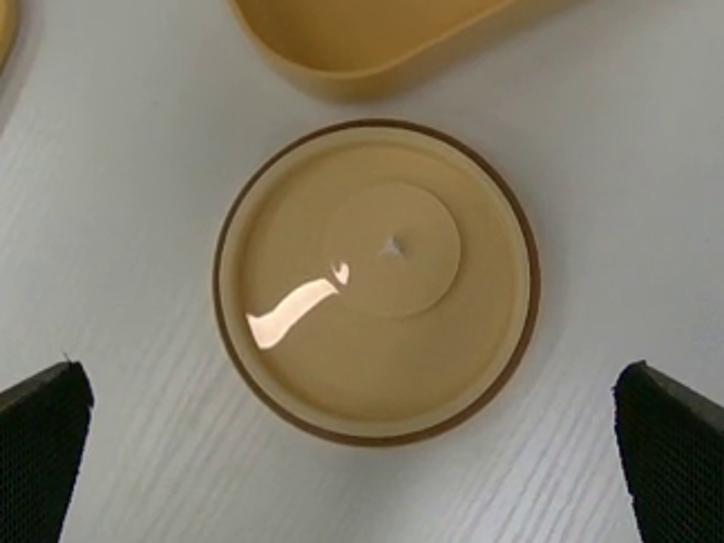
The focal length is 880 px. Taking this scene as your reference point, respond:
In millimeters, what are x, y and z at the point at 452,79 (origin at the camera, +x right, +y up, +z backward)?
(32, 69, -312)

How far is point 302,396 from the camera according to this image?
0.298 m

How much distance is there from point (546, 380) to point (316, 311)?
0.272 ft

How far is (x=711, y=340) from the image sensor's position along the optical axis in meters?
0.300

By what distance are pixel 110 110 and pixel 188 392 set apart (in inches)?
4.17

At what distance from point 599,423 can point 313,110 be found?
148 mm

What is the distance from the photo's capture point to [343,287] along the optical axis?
298mm

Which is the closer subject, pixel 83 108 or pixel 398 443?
pixel 398 443

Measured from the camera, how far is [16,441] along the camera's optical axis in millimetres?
119

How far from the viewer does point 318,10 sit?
1.032 feet

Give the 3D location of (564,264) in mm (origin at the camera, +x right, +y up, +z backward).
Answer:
(70, 2, -305)

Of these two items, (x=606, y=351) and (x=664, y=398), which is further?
(x=606, y=351)

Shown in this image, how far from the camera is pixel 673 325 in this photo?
0.301m

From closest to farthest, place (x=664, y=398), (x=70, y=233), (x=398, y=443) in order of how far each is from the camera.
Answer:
1. (x=664, y=398)
2. (x=398, y=443)
3. (x=70, y=233)

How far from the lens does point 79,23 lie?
0.322 metres

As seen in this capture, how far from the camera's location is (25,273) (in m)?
0.316

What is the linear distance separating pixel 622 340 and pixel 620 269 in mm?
25

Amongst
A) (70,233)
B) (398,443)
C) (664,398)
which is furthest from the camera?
(70,233)

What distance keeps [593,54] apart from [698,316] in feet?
0.324

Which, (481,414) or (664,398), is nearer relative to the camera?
(664,398)

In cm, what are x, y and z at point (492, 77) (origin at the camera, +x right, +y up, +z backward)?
(4.7, 6.9, -31.1)

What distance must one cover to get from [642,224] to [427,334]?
0.085 meters

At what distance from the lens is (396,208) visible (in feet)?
0.979
